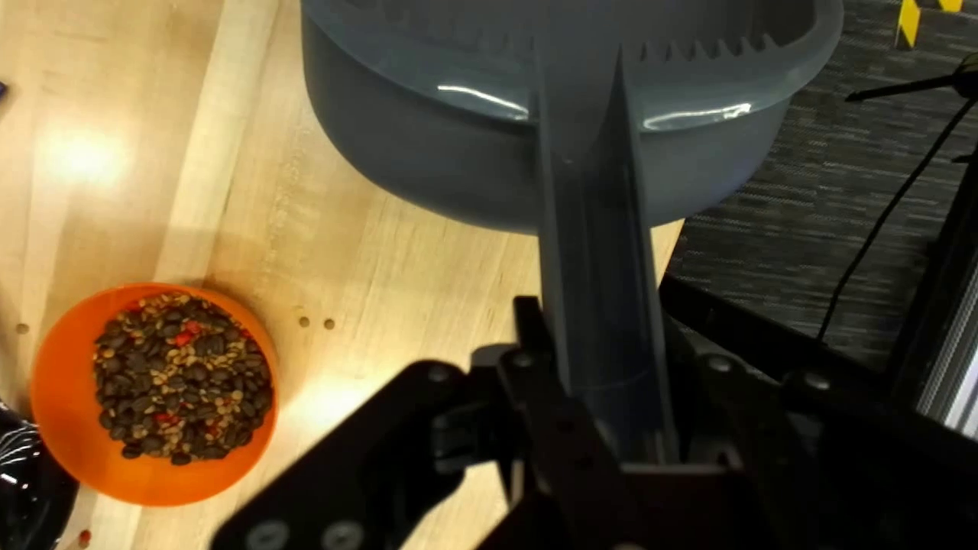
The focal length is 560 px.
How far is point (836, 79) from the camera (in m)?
1.409
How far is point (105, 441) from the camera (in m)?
0.315
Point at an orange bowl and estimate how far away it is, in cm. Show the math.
Location: (66, 404)
Opposite edges: (134, 503), (174, 285)
Apparent size = sqrt((174 - 134)^2 + (503 - 285)^2) = 222 px
Actual size ≈ 11.8 cm
Distance from the camera = focal length * actual size / apparent size = 560 * 11.8 / 222 = 29.8 cm
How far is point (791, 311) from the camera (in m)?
1.509
